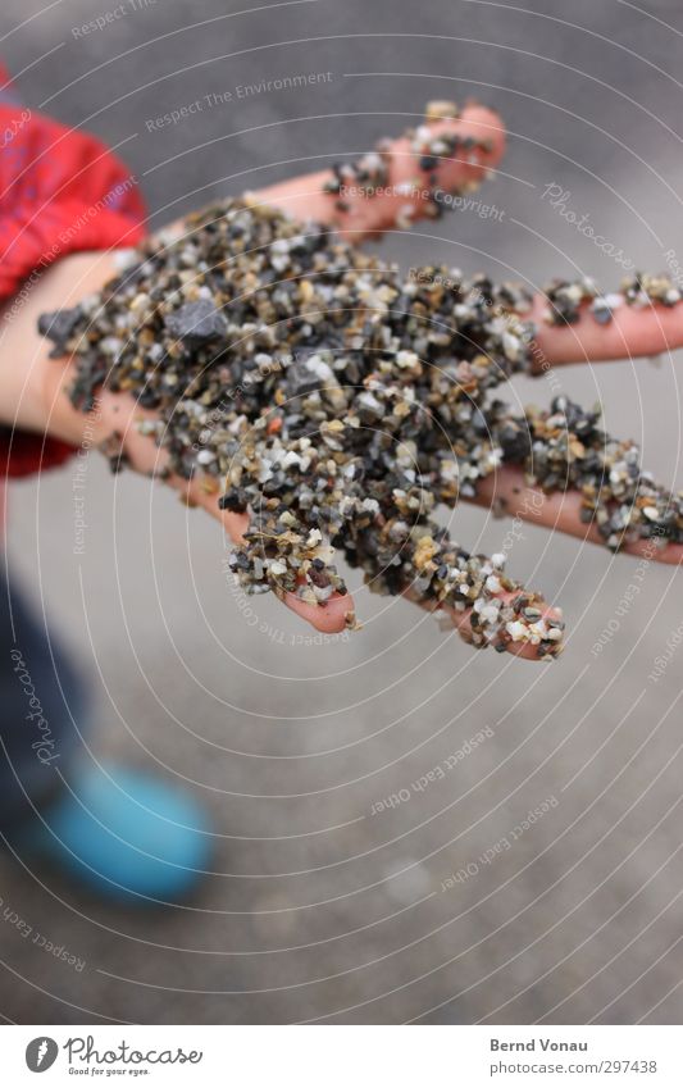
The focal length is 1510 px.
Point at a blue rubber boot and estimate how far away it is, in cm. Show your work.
Location: (124, 837)
Opposite edges: (33, 822), (209, 856)
Apparent size = √((209 − 33)² + (856 − 822)²) = 179 px
Physical size ≈ 8.5 cm
Distance from the camera = focal length × physical size / apparent size = 1510 × 8.5 / 179 = 71.7 cm
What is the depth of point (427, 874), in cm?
70.5
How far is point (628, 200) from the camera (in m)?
0.822
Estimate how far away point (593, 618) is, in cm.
75.2
